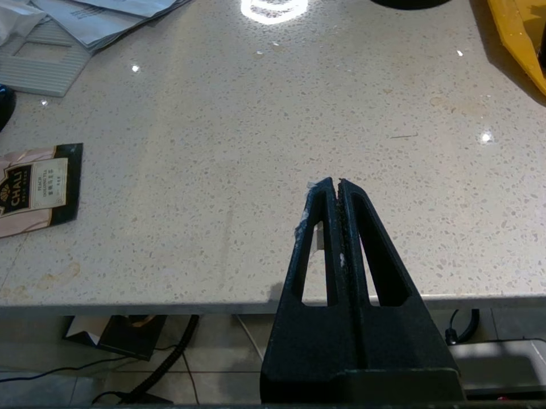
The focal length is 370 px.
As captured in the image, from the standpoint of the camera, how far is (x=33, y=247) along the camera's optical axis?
0.337 meters

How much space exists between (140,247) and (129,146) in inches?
4.46

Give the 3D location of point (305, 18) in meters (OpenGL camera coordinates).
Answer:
(0.039, 0.221, -0.432)

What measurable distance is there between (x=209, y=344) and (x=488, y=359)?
0.792 meters

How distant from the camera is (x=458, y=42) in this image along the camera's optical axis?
1.249 feet

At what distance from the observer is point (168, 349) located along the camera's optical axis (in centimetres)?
116.2

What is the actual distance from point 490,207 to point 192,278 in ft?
0.816

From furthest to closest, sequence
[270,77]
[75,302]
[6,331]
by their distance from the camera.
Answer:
[6,331], [270,77], [75,302]

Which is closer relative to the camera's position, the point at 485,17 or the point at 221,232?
the point at 221,232

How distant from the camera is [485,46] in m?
0.373

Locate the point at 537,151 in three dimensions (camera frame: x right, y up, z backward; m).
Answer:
(0.232, 0.047, -0.303)

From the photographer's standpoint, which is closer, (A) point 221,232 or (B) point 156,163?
(A) point 221,232

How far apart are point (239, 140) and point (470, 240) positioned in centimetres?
22.2

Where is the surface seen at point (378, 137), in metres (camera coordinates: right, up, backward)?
(0.098, 0.063, -0.334)

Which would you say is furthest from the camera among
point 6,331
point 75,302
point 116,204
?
point 6,331

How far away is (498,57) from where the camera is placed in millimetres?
364

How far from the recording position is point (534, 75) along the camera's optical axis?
32.4 centimetres

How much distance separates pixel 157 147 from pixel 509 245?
32.3cm

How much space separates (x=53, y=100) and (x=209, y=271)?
28.7 centimetres

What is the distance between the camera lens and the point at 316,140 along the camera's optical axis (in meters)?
0.343

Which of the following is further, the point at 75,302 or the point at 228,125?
the point at 228,125

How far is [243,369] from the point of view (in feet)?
3.610

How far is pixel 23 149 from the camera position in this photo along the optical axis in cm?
39.8
